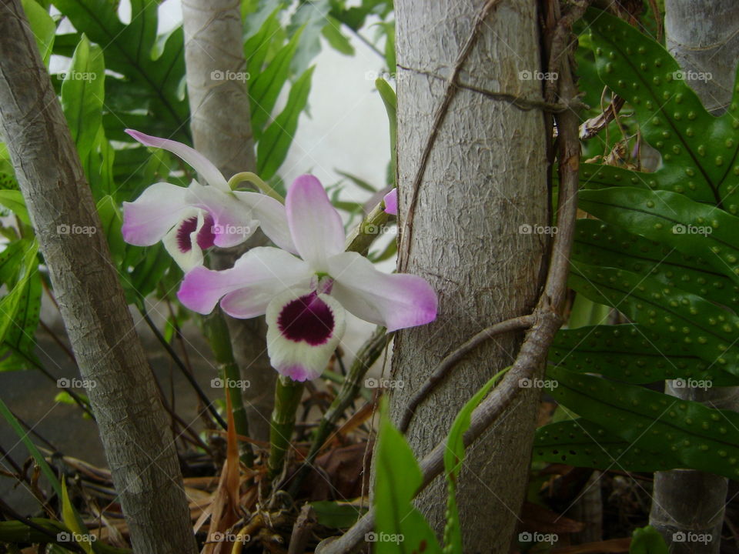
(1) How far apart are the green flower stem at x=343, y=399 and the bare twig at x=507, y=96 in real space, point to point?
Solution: 12.9 cm.
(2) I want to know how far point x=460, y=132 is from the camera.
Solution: 21.0 cm.
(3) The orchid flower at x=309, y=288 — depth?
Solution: 21.0 cm.
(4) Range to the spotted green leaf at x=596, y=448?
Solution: 25.5 cm.
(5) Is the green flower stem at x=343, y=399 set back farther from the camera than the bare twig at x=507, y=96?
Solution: Yes.
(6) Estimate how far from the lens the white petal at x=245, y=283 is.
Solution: 20.7 cm.
